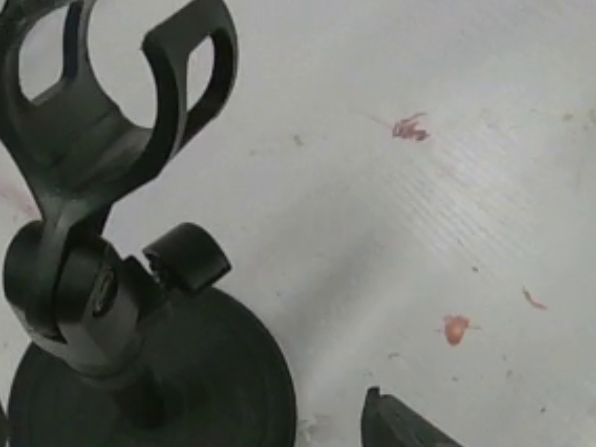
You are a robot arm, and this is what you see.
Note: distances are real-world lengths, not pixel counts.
The vector from pixel 177,126 to pixel 284,261 has a length of 205 mm.
Judging by eye, pixel 284,261 is 352 mm from the camera.
Pixel 22,435 and pixel 198,198 sit about 126 mm from each other.
Taking depth into account, pixel 17,330 and pixel 534,200 are 228 mm apart.
Pixel 17,330 lies at roughly 337 mm from the camera.
From the lens, pixel 177,126 is about 151 mm away.
The distance from the camera to pixel 22,435 is 312 mm.
The distance between the lens and pixel 198,198 is 362 mm.
